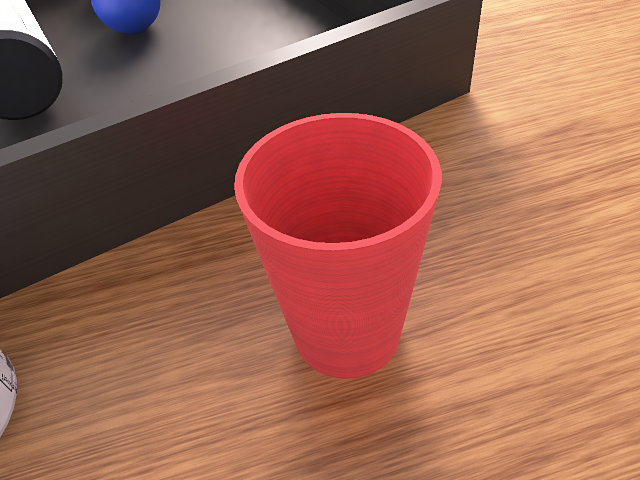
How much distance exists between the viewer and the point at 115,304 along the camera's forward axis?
0.297m

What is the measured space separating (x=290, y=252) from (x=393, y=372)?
10.3cm

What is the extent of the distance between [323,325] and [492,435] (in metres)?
0.087

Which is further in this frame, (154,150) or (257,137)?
(257,137)

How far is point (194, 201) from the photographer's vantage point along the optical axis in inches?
13.18

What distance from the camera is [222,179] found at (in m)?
0.336

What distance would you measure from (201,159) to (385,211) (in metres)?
0.124

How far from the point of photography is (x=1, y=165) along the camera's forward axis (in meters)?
0.262

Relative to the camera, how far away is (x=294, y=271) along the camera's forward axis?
19.3 cm

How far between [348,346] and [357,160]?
0.253 feet

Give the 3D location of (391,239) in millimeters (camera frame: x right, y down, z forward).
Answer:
(23, 0, 179)

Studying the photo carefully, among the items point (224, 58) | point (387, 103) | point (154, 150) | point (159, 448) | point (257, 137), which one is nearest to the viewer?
point (159, 448)

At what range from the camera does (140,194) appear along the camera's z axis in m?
0.312

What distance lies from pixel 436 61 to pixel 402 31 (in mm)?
41

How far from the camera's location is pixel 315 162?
0.777ft

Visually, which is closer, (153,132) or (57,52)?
(153,132)

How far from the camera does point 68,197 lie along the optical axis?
0.290m

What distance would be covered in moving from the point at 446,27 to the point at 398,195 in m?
0.173

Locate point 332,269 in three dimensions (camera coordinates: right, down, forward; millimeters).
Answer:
(4, 10, 186)

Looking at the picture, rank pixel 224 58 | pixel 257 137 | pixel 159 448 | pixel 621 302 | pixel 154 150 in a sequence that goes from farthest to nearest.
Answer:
1. pixel 224 58
2. pixel 257 137
3. pixel 154 150
4. pixel 621 302
5. pixel 159 448

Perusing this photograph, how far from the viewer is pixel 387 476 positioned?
228 millimetres

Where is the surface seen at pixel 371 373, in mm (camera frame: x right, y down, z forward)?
(24, 61, 259)

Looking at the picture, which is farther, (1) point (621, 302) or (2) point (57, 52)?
(2) point (57, 52)
